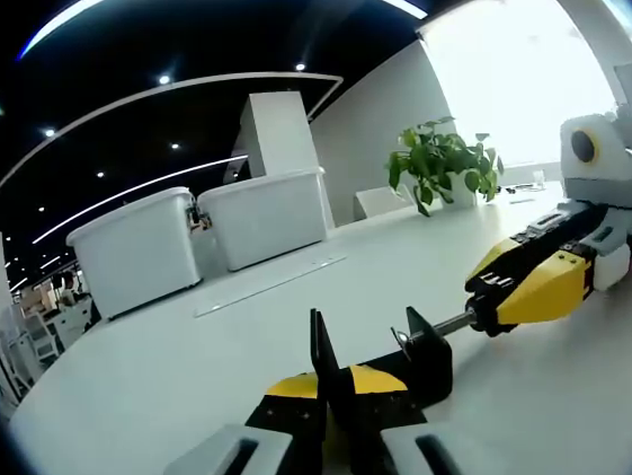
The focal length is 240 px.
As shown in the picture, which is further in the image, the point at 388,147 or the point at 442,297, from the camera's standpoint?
the point at 388,147

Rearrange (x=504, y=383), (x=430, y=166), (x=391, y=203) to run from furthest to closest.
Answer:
1. (x=391, y=203)
2. (x=430, y=166)
3. (x=504, y=383)

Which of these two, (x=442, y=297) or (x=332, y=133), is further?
(x=332, y=133)

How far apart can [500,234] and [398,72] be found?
9.397ft

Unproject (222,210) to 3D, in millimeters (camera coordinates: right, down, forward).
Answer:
(-263, -78, 631)

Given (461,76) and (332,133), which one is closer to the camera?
(461,76)

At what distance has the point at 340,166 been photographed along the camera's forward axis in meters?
3.81

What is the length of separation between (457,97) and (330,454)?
264.9cm

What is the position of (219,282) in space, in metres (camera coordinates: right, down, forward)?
(-0.257, 0.114, 0.583)

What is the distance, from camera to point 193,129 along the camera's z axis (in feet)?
10.96

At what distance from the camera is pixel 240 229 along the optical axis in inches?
26.11

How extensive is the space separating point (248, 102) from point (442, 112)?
2398mm

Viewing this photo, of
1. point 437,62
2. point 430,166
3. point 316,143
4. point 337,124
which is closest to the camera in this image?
point 430,166

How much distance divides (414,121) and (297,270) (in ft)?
8.47

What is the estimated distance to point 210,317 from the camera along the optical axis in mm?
315

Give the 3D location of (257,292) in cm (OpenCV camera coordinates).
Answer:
(-9.9, 9.1, 38.3)

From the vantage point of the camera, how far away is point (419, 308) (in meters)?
0.18

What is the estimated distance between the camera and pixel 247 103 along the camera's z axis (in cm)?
280.2

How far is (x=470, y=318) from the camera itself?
98mm

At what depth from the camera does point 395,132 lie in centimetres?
261.0

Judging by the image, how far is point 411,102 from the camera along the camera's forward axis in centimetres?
224.9

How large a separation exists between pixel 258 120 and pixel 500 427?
320.6 cm

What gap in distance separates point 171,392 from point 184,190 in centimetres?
58.6
